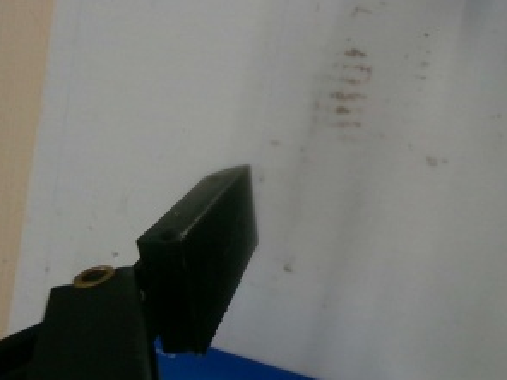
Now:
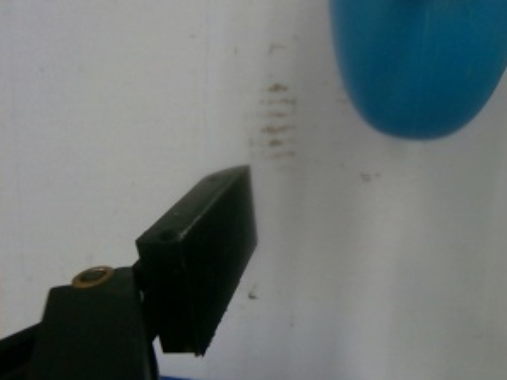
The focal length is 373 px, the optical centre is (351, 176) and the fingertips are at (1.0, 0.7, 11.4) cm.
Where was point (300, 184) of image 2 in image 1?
[361, 158]
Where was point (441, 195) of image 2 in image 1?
out of view
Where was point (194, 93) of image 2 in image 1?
[265, 45]
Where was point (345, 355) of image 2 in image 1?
[375, 347]
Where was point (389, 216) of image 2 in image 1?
[450, 206]
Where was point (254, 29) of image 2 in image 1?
out of view
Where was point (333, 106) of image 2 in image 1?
[410, 82]
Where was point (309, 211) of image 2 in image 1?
[365, 189]
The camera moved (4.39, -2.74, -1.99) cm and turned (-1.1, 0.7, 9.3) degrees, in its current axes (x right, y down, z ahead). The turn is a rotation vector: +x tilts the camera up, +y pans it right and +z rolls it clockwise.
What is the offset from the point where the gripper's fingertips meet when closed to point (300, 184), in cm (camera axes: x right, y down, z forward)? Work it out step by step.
In image 1: (361, 158)
Lens distortion: small
Without the rotation = (361, 158) rotated by (1.1, -0.7, -9.3) degrees = (353, 150)
Shift in x = 353 - 300 = 53 px
Pixels from centre = 353 - 351 = 2 px
Depth = (focal length · move right - pixels from centre · move ahead) / shift = (373 · 4.39 - 2 · (-1.99)) / 53 = (1637.47 - (-3.98)) / 53 = 1641.45 / 53 = 31.0 cm
Right of the camera = (x - centre x) · depth / focal length = (300 - 351) · 31.0 / 373 = -4.2 cm
Down from the camera = (y - centre y) · depth / focal length = (184 - 176) · 31.0 / 373 = 0.7 cm
Offset = (right, down, depth) - fingertips = (-4.2, 0.7, 31.0) - (1.0, 0.7, 11.4) = (-5.2, 0.0, 19.6) cm
Between the fingers? no
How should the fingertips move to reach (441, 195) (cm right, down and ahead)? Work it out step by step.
In image 1: out of view, so can't triangulate
Depth ≈ 30.5 cm
Right of the camera = (x - centre x) · depth / focal length = (441 - 351) · 30.5 / 373 = 7.4 cm
Down from the camera = (y - centre y) · depth / focal length = (195 - 176) · 30.5 / 373 = 1.6 cm
Offset = (right, down, depth) - fingertips = (7.4, 1.6, 30.5) - (1.0, 0.7, 11.4) = (6.4, 0.9, 19.1) cm
Between the fingers? no
